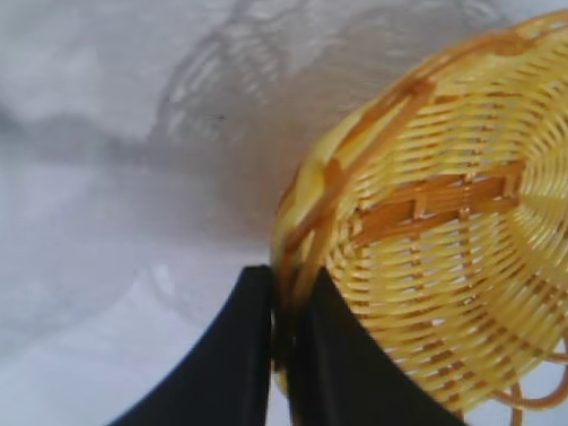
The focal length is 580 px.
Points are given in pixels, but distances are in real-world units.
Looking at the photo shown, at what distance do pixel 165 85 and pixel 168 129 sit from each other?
0.043 ft

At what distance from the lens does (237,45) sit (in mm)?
178

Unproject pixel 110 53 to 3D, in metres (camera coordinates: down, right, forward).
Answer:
(-0.043, -0.047, 0.157)

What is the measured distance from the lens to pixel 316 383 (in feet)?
0.27

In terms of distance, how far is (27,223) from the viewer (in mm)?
158

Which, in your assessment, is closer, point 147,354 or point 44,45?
point 44,45

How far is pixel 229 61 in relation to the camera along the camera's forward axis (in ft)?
0.59

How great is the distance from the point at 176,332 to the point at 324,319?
11.1 centimetres

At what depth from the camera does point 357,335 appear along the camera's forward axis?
0.09 meters

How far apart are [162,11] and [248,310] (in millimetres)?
100

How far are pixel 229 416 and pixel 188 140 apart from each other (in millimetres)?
119

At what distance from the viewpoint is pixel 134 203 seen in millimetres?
174

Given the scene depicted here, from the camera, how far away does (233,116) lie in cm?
18.5

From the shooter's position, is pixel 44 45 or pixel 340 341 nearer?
pixel 340 341

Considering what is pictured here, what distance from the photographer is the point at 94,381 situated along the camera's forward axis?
0.18m

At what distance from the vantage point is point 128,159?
0.555 feet

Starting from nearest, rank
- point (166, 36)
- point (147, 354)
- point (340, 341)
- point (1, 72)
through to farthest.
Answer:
point (340, 341)
point (1, 72)
point (166, 36)
point (147, 354)

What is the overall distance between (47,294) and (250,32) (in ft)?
0.32

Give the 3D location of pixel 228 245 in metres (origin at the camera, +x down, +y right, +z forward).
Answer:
(0.011, -0.019, 0.200)

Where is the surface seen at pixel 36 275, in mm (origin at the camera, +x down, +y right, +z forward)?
(17, -68, 164)

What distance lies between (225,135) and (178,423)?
0.413ft

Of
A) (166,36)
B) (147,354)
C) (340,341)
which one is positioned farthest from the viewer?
(147,354)
